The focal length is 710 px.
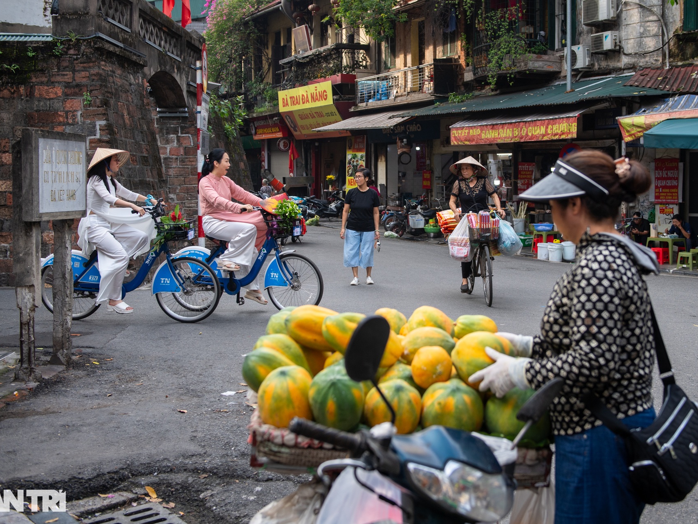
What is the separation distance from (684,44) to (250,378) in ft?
49.3

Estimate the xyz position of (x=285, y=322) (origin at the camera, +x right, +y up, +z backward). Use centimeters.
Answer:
(-24, -23, -273)

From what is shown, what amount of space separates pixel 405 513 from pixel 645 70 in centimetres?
1555

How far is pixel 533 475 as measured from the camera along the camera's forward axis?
2174 millimetres

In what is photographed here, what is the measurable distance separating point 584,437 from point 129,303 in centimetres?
784

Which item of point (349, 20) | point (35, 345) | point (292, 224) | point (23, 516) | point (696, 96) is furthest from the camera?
point (349, 20)

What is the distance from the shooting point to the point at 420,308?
9.60 ft

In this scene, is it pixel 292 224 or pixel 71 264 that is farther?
pixel 292 224

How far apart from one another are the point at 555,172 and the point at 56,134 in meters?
4.84

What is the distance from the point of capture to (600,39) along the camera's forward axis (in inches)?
635

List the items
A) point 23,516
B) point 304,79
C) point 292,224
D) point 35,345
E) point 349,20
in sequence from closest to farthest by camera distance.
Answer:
point 23,516, point 35,345, point 292,224, point 349,20, point 304,79

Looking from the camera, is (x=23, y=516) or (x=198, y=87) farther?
(x=198, y=87)

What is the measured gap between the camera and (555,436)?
7.34 ft

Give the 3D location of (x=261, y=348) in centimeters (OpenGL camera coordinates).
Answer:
(-31, -31, -252)

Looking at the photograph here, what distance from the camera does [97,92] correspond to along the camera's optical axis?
1073 centimetres

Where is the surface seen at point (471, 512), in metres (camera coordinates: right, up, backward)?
(0.30, -0.60, -1.72)

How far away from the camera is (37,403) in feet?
16.7

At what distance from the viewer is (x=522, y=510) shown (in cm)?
245

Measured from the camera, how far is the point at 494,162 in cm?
1977

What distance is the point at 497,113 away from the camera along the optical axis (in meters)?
18.1

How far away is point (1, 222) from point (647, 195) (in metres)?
12.3

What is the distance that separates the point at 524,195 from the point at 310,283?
6158 millimetres

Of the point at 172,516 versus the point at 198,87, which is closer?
the point at 172,516
